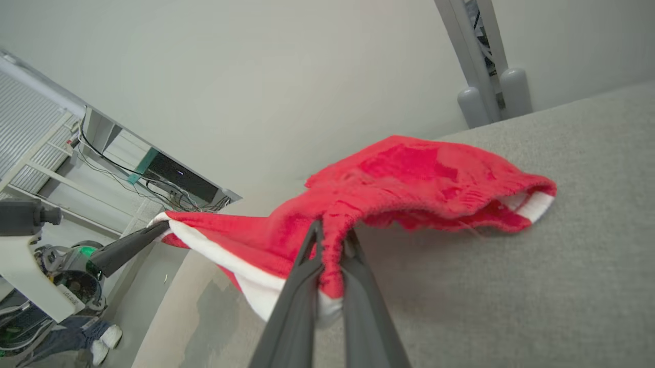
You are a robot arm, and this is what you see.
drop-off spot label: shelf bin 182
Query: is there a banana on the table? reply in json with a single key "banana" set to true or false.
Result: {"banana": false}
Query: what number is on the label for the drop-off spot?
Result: the drop-off spot is labelled shelf bin 182.
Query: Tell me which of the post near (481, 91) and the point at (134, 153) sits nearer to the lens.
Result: The post near (481, 91)
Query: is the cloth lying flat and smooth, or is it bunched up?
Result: it's bunched up and partly lifted off the surface.
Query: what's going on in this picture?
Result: dark robot grippers are holding a red and white piece of fabric over a light grey table, with cables and equipment off to the left.
